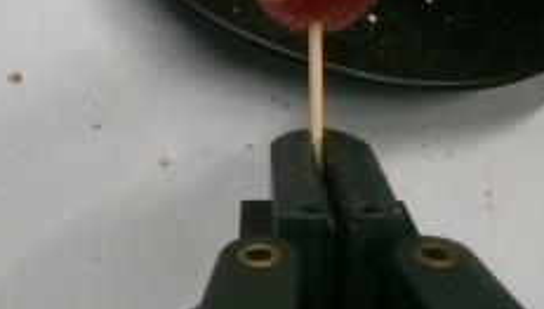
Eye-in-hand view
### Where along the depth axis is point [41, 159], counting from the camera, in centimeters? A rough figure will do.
14 cm

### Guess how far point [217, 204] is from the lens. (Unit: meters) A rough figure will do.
0.15 m

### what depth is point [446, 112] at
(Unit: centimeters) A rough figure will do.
18 cm

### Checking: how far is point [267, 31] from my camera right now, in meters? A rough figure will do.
0.16 m

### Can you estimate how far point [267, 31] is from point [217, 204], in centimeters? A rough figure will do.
6 cm

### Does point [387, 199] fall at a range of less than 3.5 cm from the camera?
no

